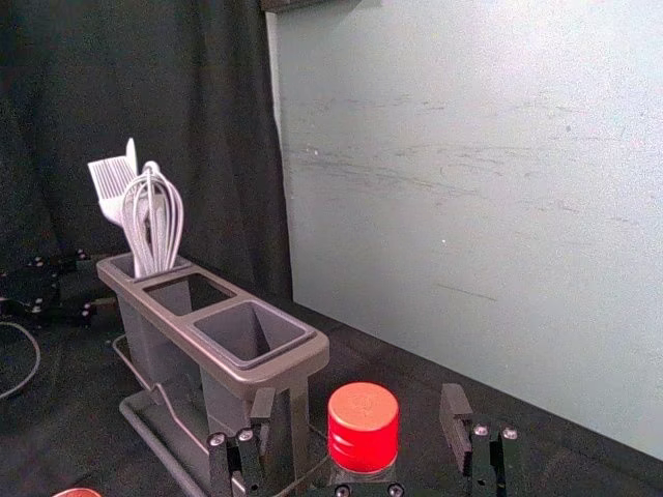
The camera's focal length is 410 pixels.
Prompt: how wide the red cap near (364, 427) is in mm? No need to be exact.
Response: around 29 millimeters

